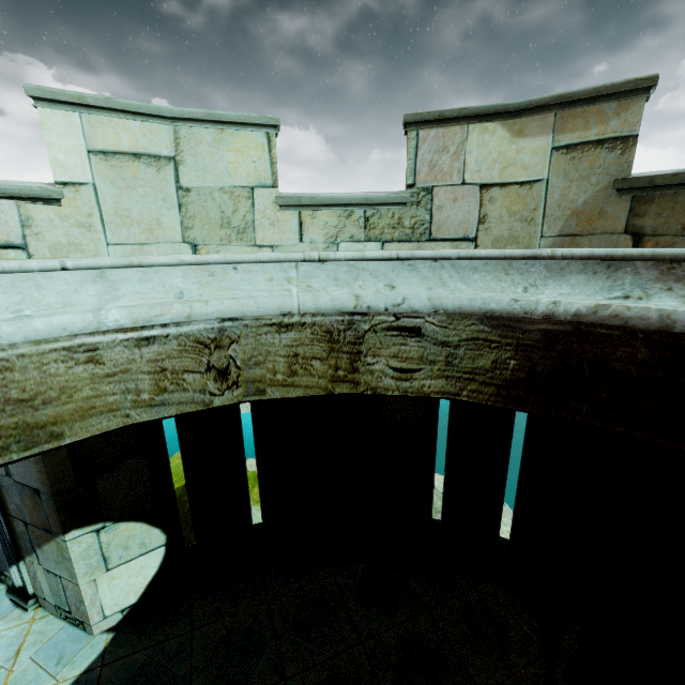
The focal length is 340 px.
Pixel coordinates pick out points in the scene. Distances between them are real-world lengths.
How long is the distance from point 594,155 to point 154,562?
680cm

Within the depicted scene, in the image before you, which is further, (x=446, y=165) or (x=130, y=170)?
(x=446, y=165)

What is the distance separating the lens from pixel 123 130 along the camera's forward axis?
330 centimetres

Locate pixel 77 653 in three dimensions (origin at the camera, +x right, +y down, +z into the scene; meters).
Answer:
(-3.11, 3.65, 4.02)

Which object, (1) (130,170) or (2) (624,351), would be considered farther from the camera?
(1) (130,170)

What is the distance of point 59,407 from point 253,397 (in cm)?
70

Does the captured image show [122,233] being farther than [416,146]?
No

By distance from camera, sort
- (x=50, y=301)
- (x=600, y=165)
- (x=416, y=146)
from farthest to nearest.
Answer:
1. (x=416, y=146)
2. (x=600, y=165)
3. (x=50, y=301)

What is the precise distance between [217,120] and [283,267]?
298cm

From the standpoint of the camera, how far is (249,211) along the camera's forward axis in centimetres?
390

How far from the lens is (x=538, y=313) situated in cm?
129

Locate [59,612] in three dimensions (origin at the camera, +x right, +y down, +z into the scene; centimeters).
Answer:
(-361, 344, 436)

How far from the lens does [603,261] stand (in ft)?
4.12

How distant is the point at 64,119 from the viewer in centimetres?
307

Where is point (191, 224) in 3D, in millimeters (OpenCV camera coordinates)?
(-1664, -1300, 3764)

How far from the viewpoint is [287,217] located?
4.02 meters

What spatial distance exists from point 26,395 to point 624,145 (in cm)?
460

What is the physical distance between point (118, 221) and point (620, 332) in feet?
13.5

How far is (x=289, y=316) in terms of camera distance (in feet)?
4.99

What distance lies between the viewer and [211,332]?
1.46 meters

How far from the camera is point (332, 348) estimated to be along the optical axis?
1588mm

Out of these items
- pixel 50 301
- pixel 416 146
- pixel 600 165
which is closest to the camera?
pixel 50 301

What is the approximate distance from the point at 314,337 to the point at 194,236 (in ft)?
9.67
